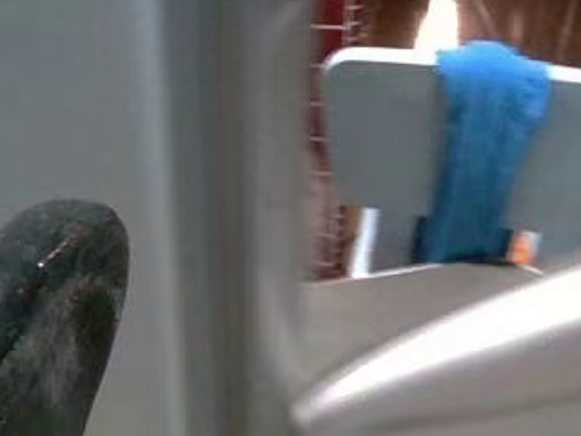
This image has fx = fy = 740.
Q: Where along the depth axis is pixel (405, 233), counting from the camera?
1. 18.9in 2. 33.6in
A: 2.
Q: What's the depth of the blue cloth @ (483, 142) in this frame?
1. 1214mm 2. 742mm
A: 2.
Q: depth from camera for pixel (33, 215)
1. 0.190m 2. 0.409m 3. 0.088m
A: 3.
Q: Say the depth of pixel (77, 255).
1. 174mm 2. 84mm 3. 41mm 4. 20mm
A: 2.
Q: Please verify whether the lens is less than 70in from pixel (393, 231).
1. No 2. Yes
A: 2.
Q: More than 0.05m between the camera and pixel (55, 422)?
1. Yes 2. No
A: 1.
